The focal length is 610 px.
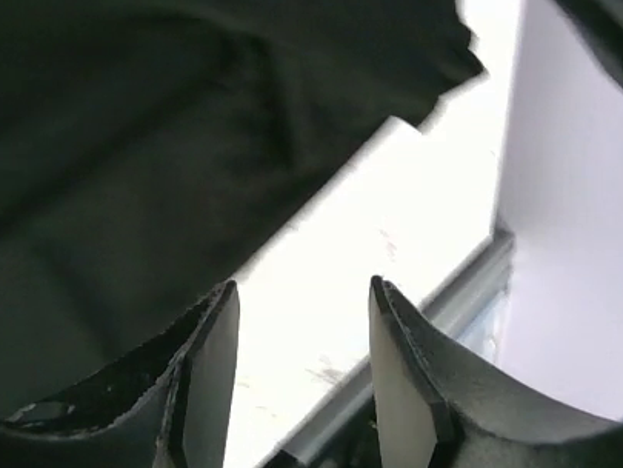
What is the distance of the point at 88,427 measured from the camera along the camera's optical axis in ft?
0.21

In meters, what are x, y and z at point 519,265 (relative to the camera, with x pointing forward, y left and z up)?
(0.711, -0.244, -0.037)

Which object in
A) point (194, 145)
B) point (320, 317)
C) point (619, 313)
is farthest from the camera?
point (619, 313)

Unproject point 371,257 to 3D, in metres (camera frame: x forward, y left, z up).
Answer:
(0.436, -0.043, -0.017)

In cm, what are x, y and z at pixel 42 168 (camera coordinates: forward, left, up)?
(20.9, 9.4, 2.3)

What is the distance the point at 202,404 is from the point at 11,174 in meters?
0.14

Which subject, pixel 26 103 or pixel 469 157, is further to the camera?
pixel 469 157

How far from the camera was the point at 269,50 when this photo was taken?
27.3 centimetres

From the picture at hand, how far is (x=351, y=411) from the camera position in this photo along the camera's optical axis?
490 mm

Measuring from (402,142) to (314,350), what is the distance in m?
0.15

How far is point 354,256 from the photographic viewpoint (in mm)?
416

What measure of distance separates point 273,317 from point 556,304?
46.3cm

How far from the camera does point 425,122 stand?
0.40m

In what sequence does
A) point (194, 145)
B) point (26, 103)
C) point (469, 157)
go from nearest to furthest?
1. point (26, 103)
2. point (194, 145)
3. point (469, 157)

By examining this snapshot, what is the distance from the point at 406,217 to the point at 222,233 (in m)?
0.20

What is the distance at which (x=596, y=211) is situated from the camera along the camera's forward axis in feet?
2.03

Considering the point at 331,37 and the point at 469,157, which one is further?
the point at 469,157

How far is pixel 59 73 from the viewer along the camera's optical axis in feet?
0.67

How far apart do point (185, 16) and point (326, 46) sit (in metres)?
0.09

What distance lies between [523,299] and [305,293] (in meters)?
0.44

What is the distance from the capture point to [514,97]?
603mm

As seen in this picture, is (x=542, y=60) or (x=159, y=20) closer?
(x=159, y=20)

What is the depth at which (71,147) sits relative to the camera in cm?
21.6
